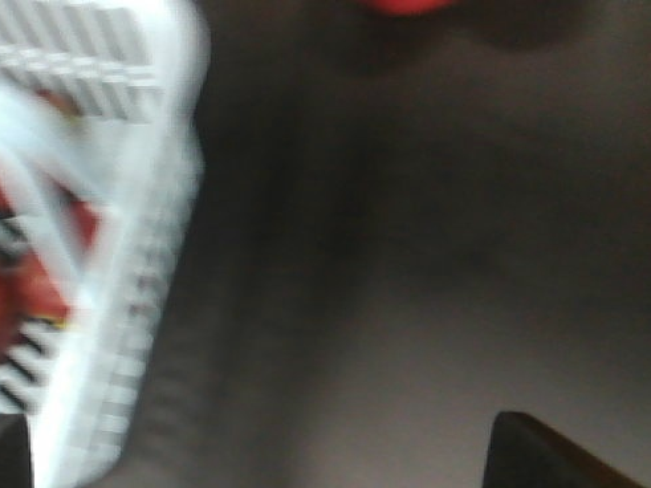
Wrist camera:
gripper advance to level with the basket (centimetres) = 29.6
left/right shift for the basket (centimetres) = 7.3 to the left
